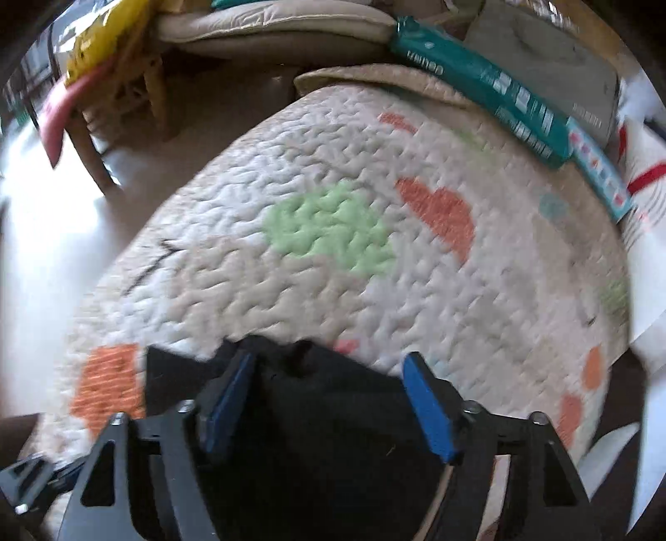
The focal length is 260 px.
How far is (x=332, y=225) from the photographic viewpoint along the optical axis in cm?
18.9

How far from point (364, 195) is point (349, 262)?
0.213 ft

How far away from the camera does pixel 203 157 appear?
1.909 feet

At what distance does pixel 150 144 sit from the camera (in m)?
0.57

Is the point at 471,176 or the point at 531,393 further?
the point at 471,176

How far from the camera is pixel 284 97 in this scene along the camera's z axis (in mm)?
726

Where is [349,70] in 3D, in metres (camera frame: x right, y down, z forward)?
(0.028, -0.303, 0.263)

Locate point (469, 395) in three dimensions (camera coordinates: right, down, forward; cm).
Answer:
(11.9, 9.2, 18.0)

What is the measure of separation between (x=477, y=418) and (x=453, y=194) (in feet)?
0.74

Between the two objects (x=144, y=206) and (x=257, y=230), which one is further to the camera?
(x=144, y=206)

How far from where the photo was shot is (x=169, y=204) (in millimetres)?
197

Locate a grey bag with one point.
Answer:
(554, 67)

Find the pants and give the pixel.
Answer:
(316,437)

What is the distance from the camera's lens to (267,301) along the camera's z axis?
0.16m

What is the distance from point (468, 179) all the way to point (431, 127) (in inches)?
3.56

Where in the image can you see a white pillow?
(649, 175)

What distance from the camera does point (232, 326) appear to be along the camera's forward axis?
0.15 metres

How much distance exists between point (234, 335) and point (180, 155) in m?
0.69

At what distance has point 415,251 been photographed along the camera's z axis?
199 mm

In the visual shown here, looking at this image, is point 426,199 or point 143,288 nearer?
point 143,288
